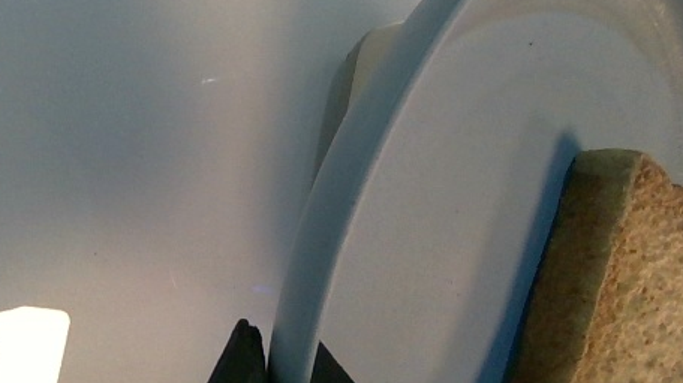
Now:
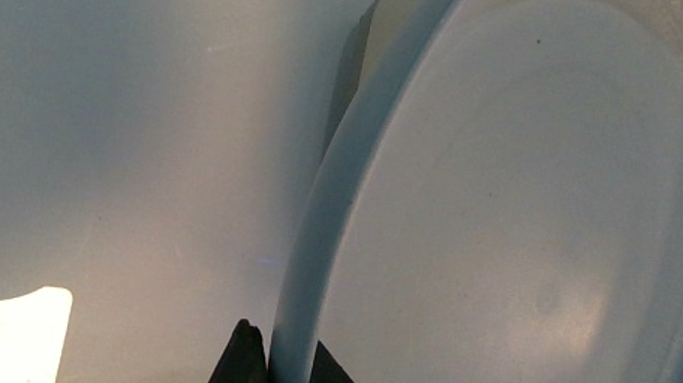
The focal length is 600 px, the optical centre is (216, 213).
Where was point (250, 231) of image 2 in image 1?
[244, 256]
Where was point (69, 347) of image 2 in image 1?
[65, 373]
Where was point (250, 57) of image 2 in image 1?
[243, 86]
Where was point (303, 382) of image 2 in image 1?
on the gripper
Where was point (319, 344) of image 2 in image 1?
on the gripper
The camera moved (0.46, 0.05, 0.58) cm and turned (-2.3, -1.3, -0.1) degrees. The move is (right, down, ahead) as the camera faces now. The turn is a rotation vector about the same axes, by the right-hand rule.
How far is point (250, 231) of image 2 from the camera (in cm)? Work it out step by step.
Same point in image 1: (244, 256)
Lens distortion: small
Corrected for the turn = (244, 256) rotated by (2.3, 1.3, 0.1) degrees = (258, 232)
Shift in x = 258 - 250 = 8 px, too small to triangulate
Estimated depth ≈ 38.7 cm
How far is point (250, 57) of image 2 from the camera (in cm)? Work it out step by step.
Same point in image 1: (243, 86)
Lens distortion: small
Corrected for the turn = (243, 86) rotated by (2.3, 1.3, 0.1) degrees = (257, 60)
Shift in x = 257 - 250 = 7 px, too small to triangulate
Estimated depth ≈ 37.7 cm
